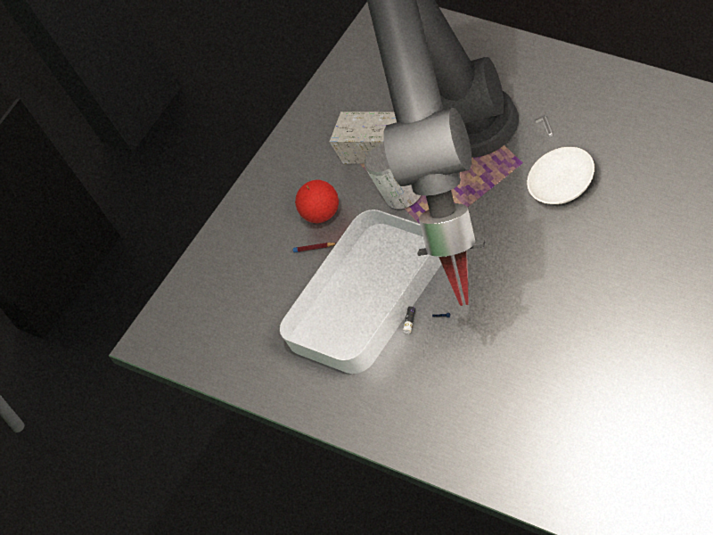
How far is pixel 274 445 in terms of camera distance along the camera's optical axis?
6.352 m

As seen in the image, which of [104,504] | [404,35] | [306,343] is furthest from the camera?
[104,504]

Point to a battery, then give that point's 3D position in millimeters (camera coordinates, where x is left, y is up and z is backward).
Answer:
[409,320], at (-93, -93, -5344)

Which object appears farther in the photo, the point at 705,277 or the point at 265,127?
the point at 265,127

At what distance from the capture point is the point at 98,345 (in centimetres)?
672.1

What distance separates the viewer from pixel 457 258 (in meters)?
5.134

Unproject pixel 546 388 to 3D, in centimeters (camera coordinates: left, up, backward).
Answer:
(-32.3, -20.5, -515.3)

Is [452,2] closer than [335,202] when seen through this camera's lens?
No

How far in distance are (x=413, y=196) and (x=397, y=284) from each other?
18.5 centimetres

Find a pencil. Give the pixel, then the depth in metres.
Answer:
[313, 247], 5.546 metres

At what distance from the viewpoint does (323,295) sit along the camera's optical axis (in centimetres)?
547.2

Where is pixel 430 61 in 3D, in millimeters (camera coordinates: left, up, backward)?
(-124, 347, -5101)

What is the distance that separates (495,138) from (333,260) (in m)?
0.367

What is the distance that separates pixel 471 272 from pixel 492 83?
0.356m

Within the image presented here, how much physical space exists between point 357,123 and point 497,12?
1.333 meters

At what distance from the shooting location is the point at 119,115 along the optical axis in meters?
6.976

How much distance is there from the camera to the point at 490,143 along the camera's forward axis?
216.56 inches

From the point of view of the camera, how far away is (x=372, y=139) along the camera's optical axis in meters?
5.565

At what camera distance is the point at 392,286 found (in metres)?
5.421
